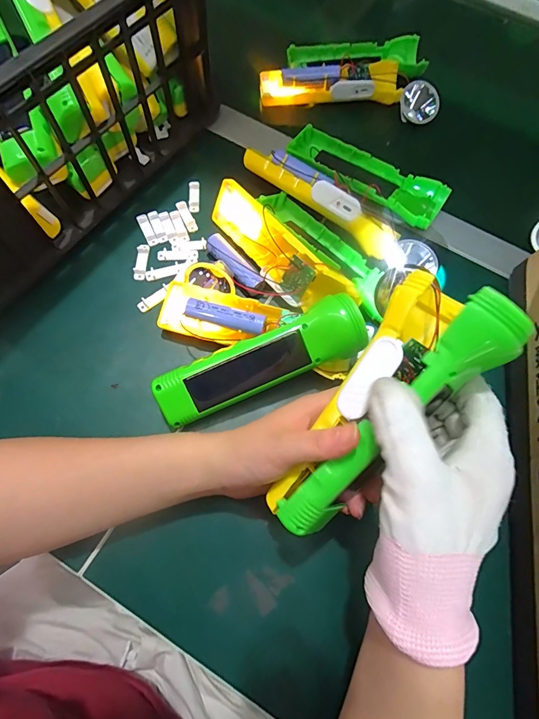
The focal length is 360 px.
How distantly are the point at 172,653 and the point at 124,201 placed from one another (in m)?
0.43

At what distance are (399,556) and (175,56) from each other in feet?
1.42

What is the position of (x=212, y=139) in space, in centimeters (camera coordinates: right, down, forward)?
(-5.9, -22.8, 37.4)

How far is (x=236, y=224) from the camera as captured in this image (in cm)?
33.7

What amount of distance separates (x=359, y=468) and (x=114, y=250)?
0.29 meters

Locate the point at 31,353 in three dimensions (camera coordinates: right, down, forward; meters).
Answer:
(-0.198, -0.005, 0.301)

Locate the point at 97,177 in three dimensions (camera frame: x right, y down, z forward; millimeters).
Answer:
(-159, -168, 332)

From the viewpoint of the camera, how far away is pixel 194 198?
1.177ft

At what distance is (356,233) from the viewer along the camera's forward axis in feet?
1.04

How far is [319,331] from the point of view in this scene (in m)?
0.27

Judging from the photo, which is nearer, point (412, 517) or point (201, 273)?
point (412, 517)

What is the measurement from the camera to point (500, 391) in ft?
1.02

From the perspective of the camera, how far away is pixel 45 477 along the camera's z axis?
22.1 cm

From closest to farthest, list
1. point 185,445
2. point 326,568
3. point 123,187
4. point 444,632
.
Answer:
point 444,632 → point 185,445 → point 326,568 → point 123,187

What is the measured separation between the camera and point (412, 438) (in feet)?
0.54

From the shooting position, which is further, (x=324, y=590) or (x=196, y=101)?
(x=196, y=101)

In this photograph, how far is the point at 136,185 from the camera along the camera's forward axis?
0.35m

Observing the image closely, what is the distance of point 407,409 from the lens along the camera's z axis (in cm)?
16.9

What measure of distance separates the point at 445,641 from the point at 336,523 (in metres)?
0.11

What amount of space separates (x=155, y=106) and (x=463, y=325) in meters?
0.34

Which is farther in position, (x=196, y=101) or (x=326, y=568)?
(x=196, y=101)

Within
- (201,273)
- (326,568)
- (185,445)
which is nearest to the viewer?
(185,445)

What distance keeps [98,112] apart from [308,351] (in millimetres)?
255
